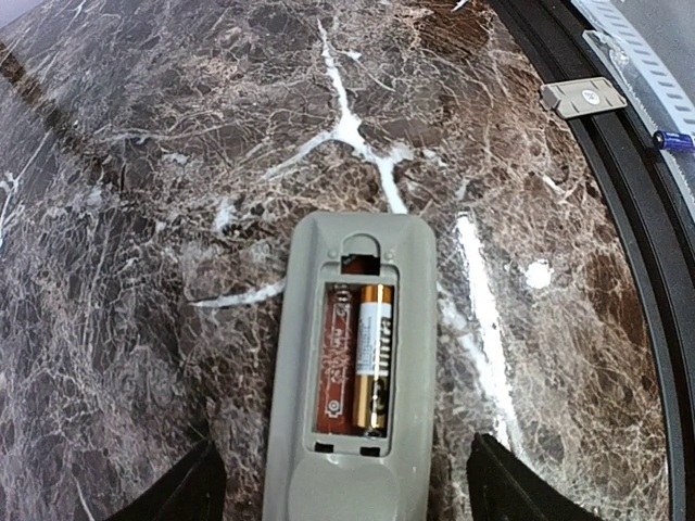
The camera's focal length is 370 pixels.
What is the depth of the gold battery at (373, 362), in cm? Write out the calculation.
True span ~ 4.4 cm
Opposite edges: (369, 434), (378, 284)
Apparent span = sqrt((378 - 369)**2 + (434 - 284)**2) = 150 px
Distance = focal length * true span / apparent span = 370 * 4.4 / 150 = 10.9 cm
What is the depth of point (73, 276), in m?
0.146
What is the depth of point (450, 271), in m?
0.133
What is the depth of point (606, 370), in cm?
11.2
